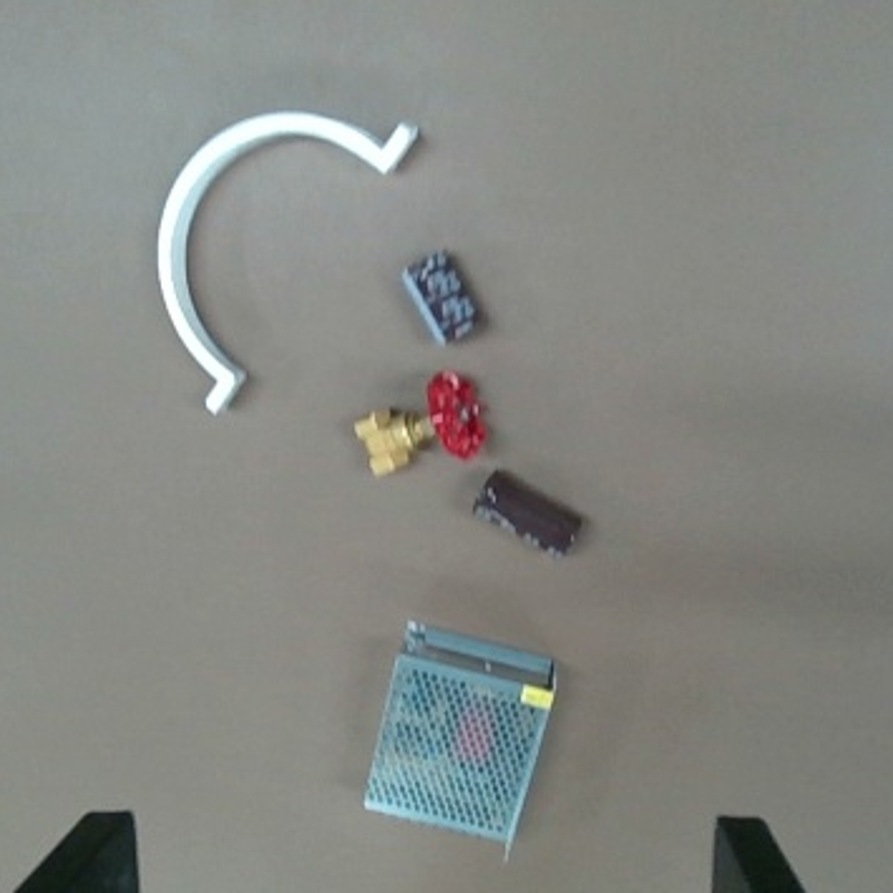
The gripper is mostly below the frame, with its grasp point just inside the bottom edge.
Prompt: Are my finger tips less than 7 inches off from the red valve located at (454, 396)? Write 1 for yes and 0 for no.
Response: 0

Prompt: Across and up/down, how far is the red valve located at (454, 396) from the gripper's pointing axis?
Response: left: 0.3 inches / up: 3.4 inches

